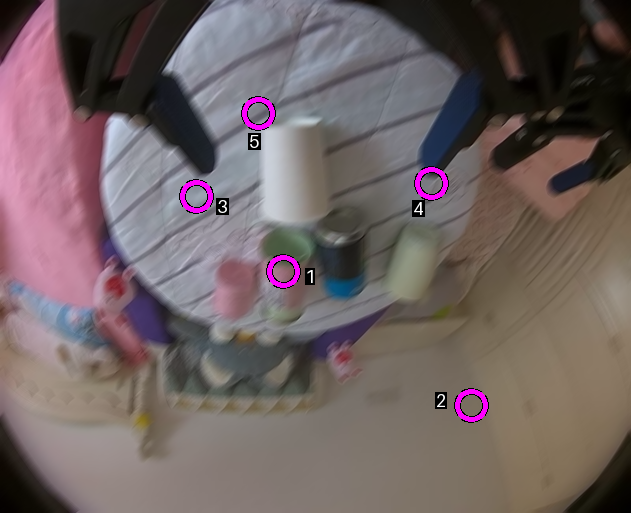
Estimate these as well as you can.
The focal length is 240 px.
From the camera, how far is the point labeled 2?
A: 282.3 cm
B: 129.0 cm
B
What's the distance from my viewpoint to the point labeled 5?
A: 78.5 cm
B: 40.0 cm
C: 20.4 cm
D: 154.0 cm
C
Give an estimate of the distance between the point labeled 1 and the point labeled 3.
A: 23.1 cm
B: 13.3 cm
B
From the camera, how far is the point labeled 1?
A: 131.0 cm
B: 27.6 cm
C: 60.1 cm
B
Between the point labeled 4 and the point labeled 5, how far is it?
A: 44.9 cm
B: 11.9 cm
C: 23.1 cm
C
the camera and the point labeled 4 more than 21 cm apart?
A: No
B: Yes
B
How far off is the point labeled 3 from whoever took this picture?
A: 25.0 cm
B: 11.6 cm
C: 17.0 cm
A
